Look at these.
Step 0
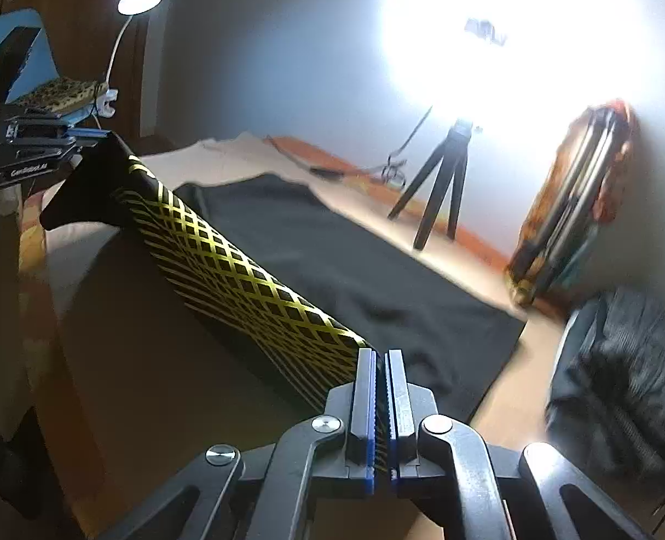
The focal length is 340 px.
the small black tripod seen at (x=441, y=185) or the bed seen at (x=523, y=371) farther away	The small black tripod.
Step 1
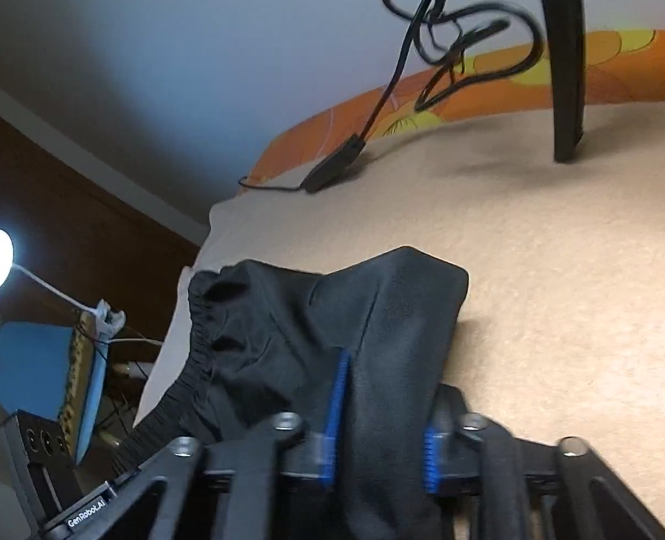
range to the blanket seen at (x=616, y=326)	7 centimetres.
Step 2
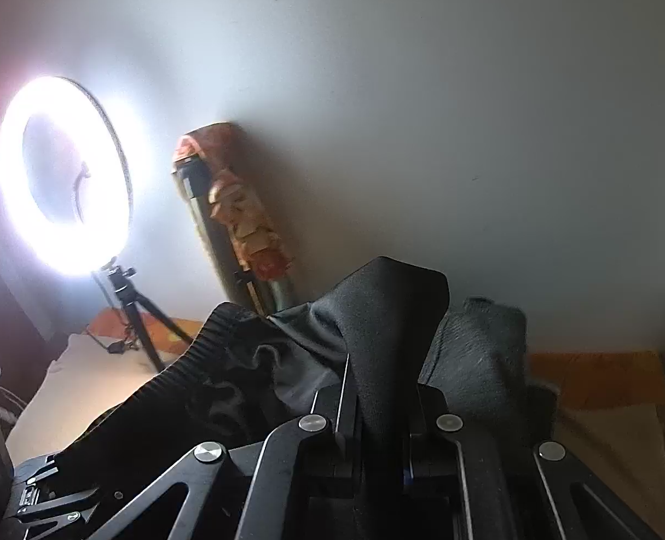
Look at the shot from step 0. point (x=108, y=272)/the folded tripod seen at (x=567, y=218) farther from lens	The folded tripod seen at (x=567, y=218).
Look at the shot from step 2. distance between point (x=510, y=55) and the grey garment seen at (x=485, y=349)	23 centimetres.
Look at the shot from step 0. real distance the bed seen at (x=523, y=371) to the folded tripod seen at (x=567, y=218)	23 centimetres.
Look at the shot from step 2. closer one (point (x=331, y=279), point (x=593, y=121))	Point (x=593, y=121).
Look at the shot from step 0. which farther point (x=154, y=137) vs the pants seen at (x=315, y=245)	Point (x=154, y=137).
